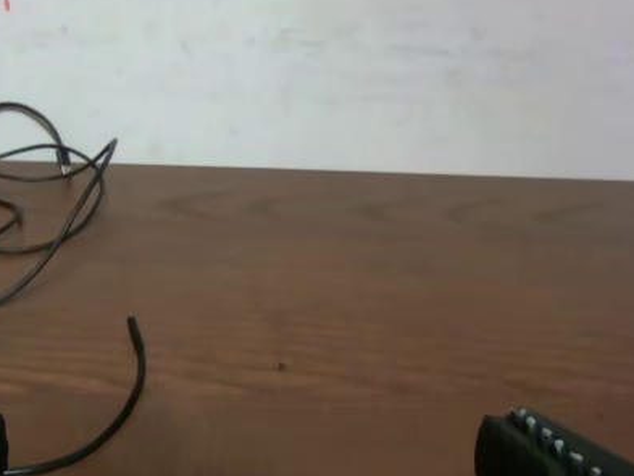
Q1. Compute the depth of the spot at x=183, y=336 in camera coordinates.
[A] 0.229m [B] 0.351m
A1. B

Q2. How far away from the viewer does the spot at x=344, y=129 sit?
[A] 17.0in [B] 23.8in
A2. B

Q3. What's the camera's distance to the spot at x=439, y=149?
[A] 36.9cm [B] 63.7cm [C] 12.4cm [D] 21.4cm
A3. B

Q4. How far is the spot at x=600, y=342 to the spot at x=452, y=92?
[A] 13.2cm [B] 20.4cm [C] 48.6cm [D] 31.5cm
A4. D

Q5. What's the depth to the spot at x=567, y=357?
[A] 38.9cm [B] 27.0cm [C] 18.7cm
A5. A

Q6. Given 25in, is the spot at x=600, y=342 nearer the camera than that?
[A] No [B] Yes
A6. B

